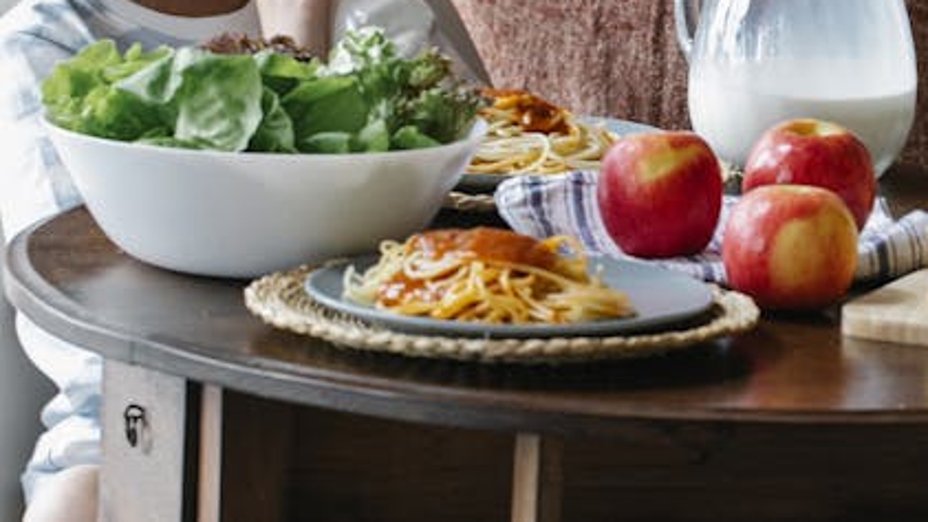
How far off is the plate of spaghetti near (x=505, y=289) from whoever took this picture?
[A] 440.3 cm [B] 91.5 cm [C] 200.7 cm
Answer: [C]
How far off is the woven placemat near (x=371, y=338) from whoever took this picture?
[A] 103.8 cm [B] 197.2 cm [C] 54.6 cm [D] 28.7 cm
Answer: [B]
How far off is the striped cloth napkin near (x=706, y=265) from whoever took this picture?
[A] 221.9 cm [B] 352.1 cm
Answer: [A]
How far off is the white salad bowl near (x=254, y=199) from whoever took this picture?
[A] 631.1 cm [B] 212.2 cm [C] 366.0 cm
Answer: [B]
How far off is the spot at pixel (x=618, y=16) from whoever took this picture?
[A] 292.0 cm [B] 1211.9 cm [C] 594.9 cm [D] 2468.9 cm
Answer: [A]
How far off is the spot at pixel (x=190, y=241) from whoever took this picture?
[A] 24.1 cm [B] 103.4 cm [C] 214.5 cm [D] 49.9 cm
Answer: [C]
